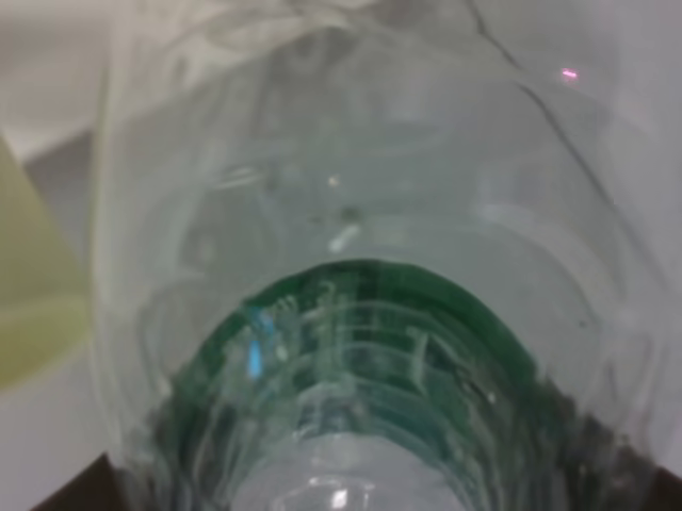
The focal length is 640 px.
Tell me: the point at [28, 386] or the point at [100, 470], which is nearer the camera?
the point at [100, 470]

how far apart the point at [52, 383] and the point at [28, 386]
about 1.1 cm

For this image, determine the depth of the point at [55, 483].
about 8.7 cm

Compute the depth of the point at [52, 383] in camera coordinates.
about 32.6 cm

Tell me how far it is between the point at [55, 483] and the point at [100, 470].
about 1.5 cm

